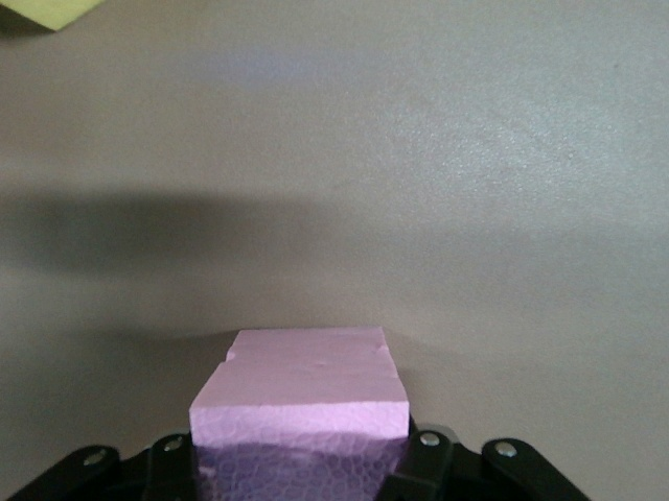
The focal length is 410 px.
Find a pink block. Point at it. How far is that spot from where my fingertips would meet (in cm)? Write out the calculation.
Where the fingertips would meet: at (310, 399), depth ≈ 16.4 cm
Pink block: at (300, 418), depth ≈ 10.7 cm
Ahead = object depth - fingertip depth = 10.7 - 16.4 = -5.7 cm
Right of the fingertips ≈ 0.1 cm
Down from the fingertips ≈ -1.6 cm
Total distance = sqrt(ahead^2 + right^2 + down^2) = sqrt((-5.7)^2 + 0.1^2 + (-1.6)^2) = 5.9 cm
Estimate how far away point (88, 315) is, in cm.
16.6
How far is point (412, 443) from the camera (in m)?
0.11
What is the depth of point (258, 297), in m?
0.17
